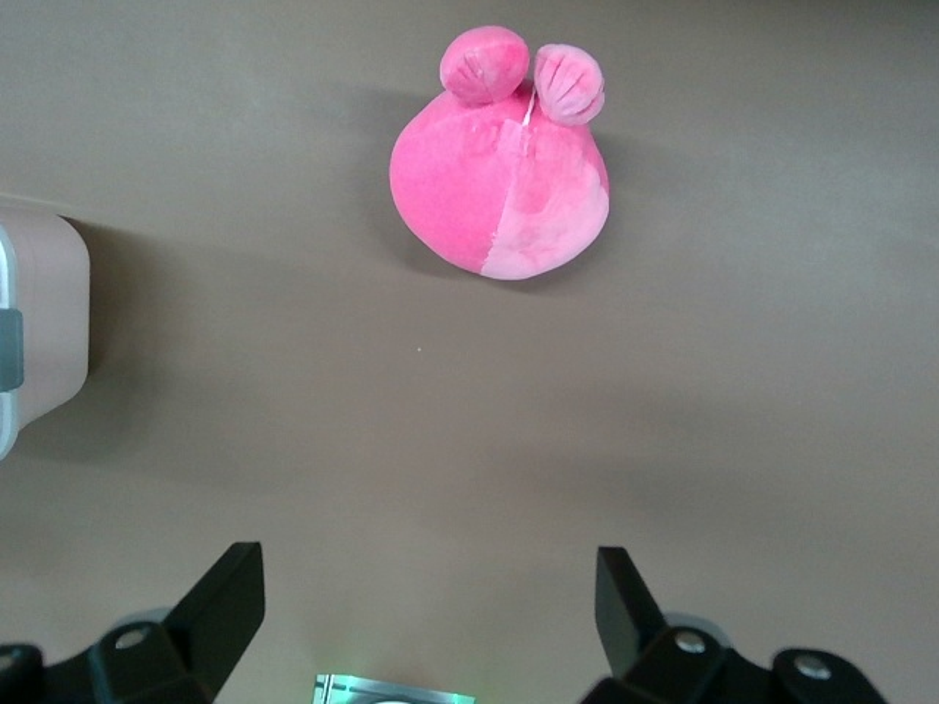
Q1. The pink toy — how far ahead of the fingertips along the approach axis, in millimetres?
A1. 272mm.

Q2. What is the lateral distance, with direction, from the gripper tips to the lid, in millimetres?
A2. Left by 333mm.

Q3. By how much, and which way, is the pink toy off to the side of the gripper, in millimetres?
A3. Right by 34mm.

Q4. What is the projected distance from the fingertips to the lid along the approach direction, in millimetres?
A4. 269mm.

